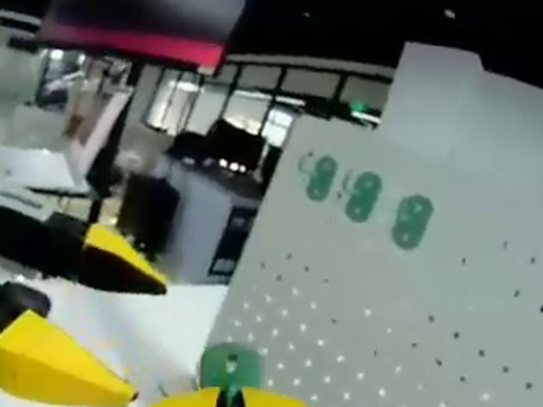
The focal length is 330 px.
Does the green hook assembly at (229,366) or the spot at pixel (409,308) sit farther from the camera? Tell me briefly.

Probably the spot at pixel (409,308).

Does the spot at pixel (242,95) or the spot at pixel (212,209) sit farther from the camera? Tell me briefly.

The spot at pixel (242,95) is the more distant one.

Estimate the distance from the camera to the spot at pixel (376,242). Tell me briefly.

Somewhere near 27.6 cm.

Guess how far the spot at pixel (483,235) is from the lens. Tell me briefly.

I'd say 21.4 cm.

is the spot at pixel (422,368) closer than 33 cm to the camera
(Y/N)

Y

